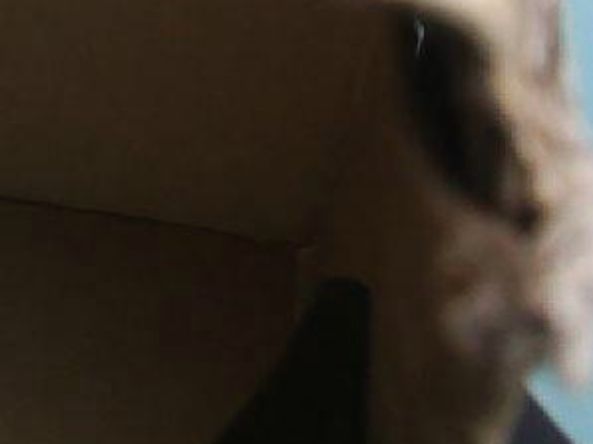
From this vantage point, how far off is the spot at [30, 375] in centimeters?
Around 20.2 cm.
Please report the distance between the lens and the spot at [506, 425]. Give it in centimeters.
Around 8.8 cm.
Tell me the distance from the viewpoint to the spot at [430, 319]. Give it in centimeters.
Around 10.7 cm.
